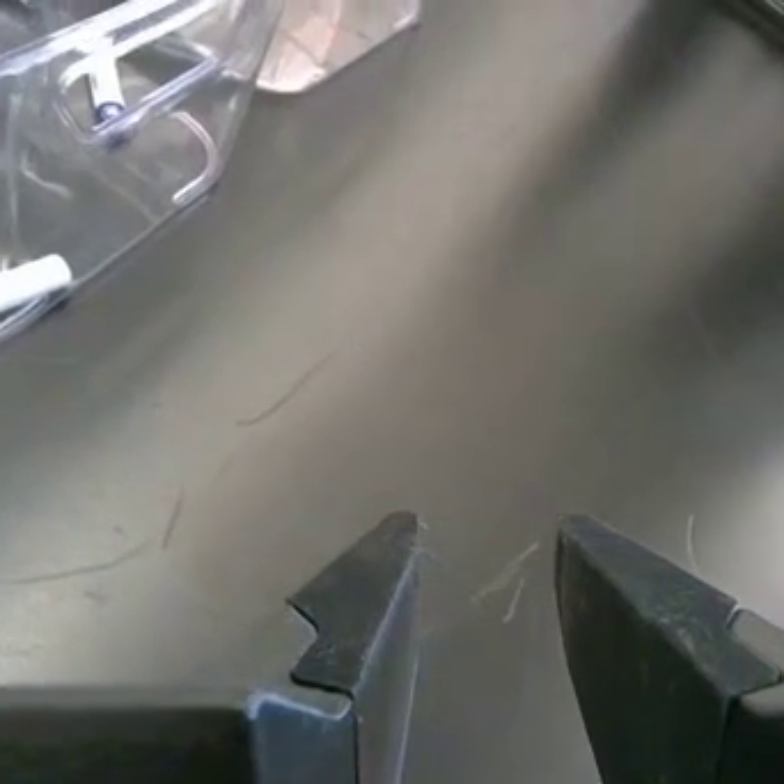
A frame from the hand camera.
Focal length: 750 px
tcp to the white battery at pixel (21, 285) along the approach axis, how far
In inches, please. About 5.2 in
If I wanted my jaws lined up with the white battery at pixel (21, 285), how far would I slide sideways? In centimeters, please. Left by 13.3 cm
